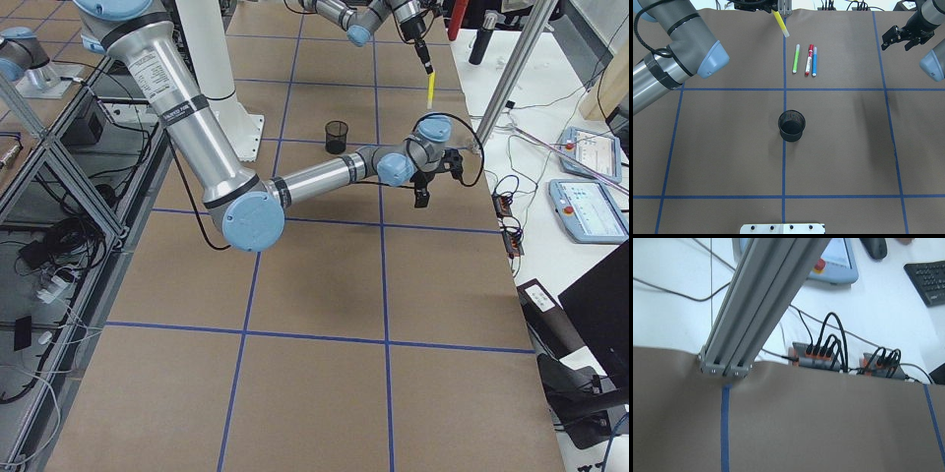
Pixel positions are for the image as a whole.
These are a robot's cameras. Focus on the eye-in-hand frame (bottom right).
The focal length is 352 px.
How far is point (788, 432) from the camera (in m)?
0.517
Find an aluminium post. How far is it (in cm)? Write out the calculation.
Location: (772, 287)
Endpoints: (738, 263), (793, 297)
Apparent size = √((793 − 738)² + (297 − 263)²) = 65 px
Real size ≈ 6.6 cm
Depth = focal length × real size ÷ apparent size = 352 × 6.6 ÷ 65 = 35.7 cm
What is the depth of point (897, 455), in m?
0.595
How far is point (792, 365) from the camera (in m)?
0.570
